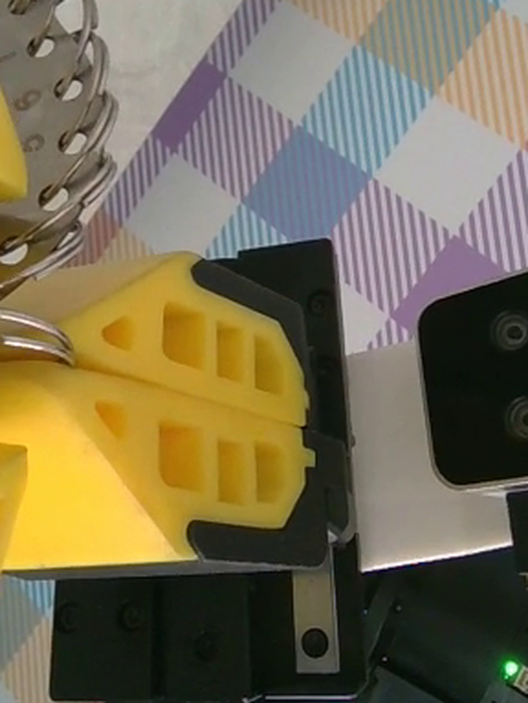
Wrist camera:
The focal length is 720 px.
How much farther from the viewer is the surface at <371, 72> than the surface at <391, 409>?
The range offset of the surface at <371, 72> beyond the surface at <391, 409> is 45.7 centimetres.
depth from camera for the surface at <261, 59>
The surface at <261, 59> is at a depth of 66.3 centimetres.
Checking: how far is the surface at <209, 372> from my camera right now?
From the viewpoint of this photo, the surface at <209, 372> is 11.9 centimetres away.
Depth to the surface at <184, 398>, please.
The surface at <184, 398> is at a depth of 11.2 centimetres.
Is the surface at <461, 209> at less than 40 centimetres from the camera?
no
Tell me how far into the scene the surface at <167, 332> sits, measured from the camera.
Measured from the camera, the surface at <167, 332> is 11.9 centimetres away.
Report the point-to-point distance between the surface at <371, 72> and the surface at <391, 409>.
In the real scene, the surface at <371, 72> and the surface at <391, 409> are separated by 53.1 centimetres, point to point.
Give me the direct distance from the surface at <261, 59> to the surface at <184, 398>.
Measured in 3D, the distance from the surface at <261, 59> to the surface at <184, 398> is 61.9 centimetres.
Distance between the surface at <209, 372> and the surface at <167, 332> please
The distance from the surface at <209, 372> to the surface at <167, 332> is 1.0 centimetres.
